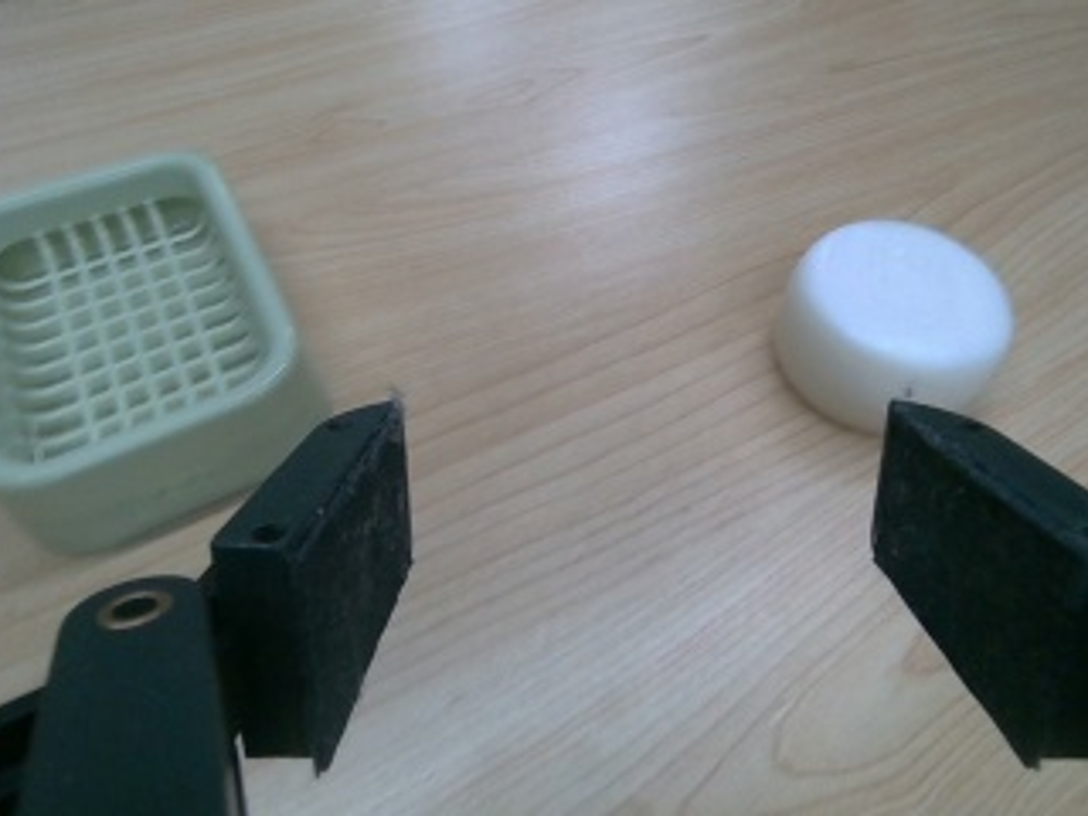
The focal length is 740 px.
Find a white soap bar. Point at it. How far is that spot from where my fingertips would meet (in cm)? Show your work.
Where the fingertips would meet: pixel (627, 457), depth ≈ 11.4 cm
White soap bar: pixel (895, 324), depth ≈ 20.4 cm
Forward = object depth − fingertip depth = 20.4 − 11.4 = 9.0 cm
Right of the fingertips ≈ 8.2 cm
Down from the fingertips ≈ -3.1 cm
Total distance = √(forward² + right² + down²) = √(9.0² + 8.2² + (-3.1)²) = 12.6 cm
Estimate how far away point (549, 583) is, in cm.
19.6
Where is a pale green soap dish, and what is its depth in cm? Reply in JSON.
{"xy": [137, 399], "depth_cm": 21.2}
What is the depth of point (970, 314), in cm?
20.7
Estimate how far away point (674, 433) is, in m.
0.226
